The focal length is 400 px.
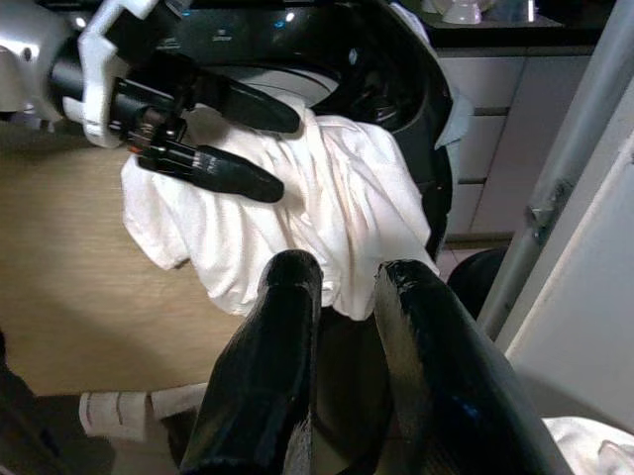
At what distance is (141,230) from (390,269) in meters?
0.270

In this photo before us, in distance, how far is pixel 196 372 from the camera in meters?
0.434

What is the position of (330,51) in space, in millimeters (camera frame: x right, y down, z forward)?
(24, -263, 575)

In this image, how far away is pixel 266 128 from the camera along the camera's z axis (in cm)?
29.4

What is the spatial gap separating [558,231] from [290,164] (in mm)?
206

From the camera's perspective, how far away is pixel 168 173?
0.245m

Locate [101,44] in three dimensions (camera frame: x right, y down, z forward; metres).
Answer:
(-0.108, -0.096, 0.202)

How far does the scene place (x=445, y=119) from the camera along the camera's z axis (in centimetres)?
33.0

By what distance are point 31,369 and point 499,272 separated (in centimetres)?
48.8

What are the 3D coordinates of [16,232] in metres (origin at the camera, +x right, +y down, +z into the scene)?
(-0.247, -0.001, 0.329)

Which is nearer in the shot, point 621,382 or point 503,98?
point 621,382

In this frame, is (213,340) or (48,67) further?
(213,340)

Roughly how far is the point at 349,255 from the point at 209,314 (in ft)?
0.515

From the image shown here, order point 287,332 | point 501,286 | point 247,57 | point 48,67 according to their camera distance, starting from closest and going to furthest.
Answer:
1. point 287,332
2. point 48,67
3. point 501,286
4. point 247,57

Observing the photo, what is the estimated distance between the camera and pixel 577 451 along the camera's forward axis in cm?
24.9

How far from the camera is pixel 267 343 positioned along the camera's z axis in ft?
0.211

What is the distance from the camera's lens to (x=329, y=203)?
30.5cm

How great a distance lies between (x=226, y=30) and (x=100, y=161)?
41.4 cm

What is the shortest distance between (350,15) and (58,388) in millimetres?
588

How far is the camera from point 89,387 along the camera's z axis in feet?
1.449

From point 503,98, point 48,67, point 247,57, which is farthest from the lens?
point 503,98

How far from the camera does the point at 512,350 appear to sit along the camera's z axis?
1.216ft

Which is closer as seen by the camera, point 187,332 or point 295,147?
point 295,147
